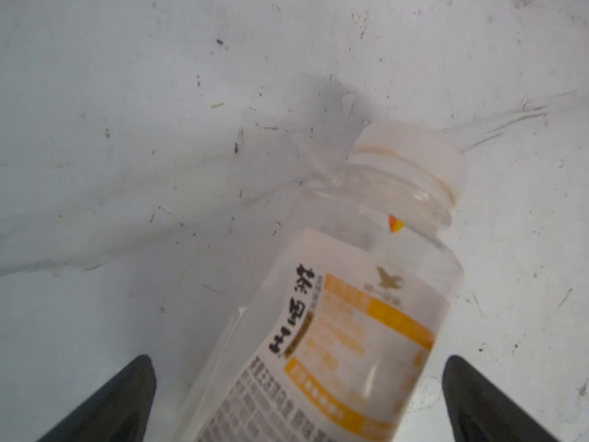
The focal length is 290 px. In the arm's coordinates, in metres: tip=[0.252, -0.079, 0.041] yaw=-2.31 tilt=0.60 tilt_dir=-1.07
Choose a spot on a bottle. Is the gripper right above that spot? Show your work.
Bottle: pixel (305, 385)
Going straight down, the gripper lands at: (299, 376)
Offset right in the picture ≈ -0.006 m (as if seen from straight overhead; perspective puts the point's pixel right of the landing spot)
Offset up in the picture ≈ 0.012 m (as if seen from straight overhead; perspective puts the point's pixel below the landing spot)
Picture right, in the arm's axes = (cos(yaw), sin(yaw)) = (cos(-2.31), sin(-2.31)) = (-0.674, -0.739)
Picture up, in the arm's axes = (-sin(yaw), cos(yaw)) = (0.739, -0.674)
Move = offset right × picture right + offset up × picture up = -0.006 × (-0.674, -0.739) + 0.012 × (0.739, -0.674) = (0.013, -0.004) m
Target = tip + move = (0.252, -0.079) + (0.013, -0.004) = (0.265, -0.083) m
Length of the move = √(0.013² + (-0.004)²) = 0.014 m
Lined up (within 0.02 m)? 0.014 < 0.02, so yes
